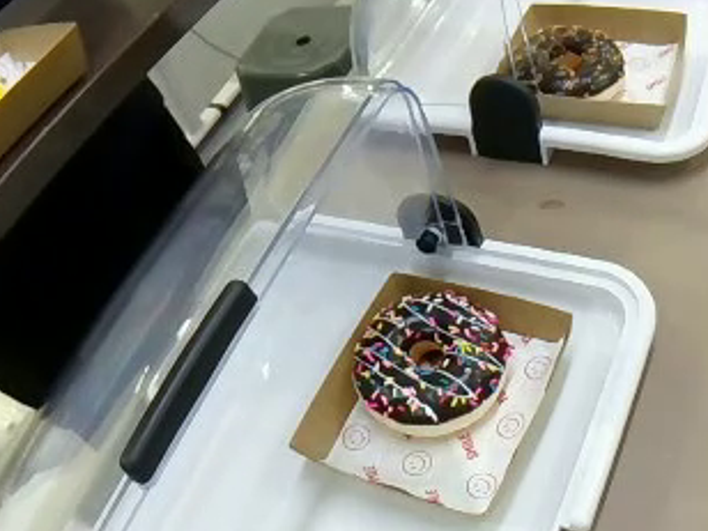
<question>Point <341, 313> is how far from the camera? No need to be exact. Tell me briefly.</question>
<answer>Seen from the camera, point <341, 313> lies at a depth of 57 centimeters.</answer>
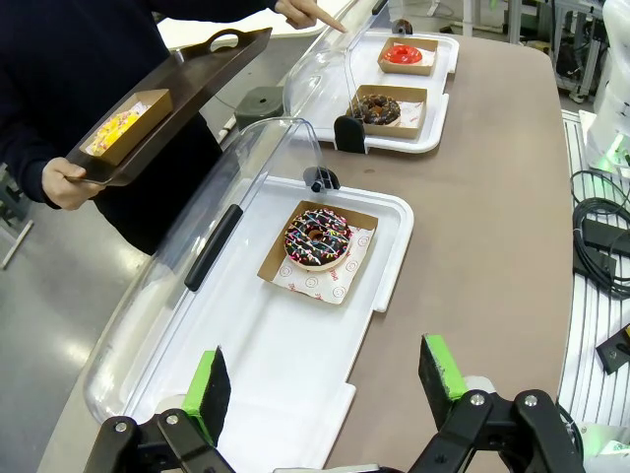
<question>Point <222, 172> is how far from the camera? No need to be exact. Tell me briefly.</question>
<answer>Seen from the camera, point <222, 172> lies at a depth of 41 centimeters.</answer>
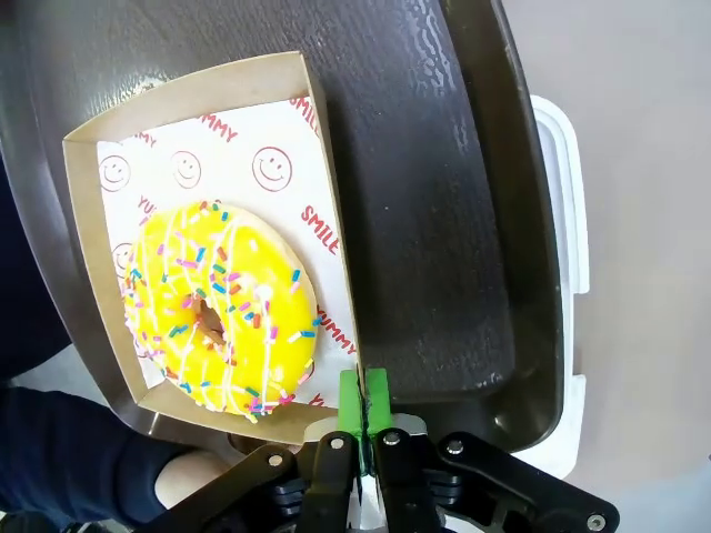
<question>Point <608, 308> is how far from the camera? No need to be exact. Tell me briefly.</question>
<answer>Seen from the camera, point <608, 308> lies at a depth of 35 centimeters.</answer>
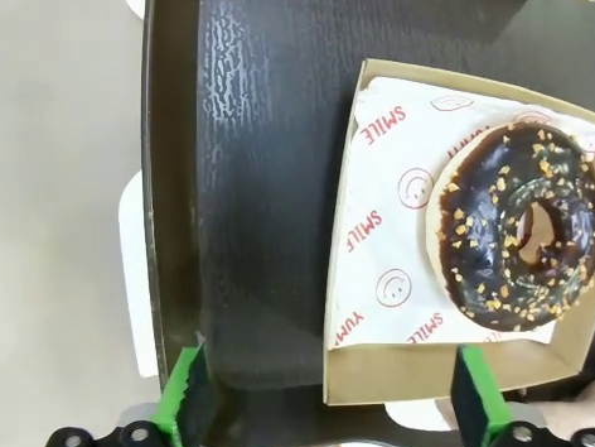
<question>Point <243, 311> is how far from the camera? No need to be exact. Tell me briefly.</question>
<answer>Seen from the camera, point <243, 311> lies at a depth of 18 centimeters.</answer>
